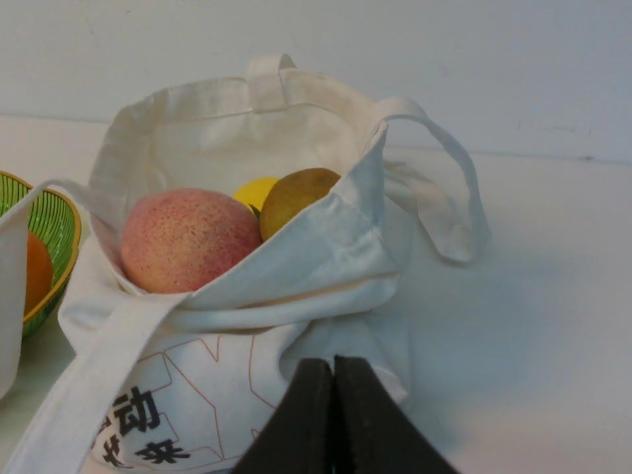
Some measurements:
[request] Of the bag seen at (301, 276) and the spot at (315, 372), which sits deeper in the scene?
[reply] the bag seen at (301, 276)
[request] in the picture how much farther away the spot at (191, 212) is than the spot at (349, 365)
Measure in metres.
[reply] 0.188 meters
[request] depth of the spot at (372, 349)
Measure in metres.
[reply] 0.304 meters
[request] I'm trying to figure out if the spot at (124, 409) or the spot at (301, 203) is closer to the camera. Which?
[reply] the spot at (124, 409)
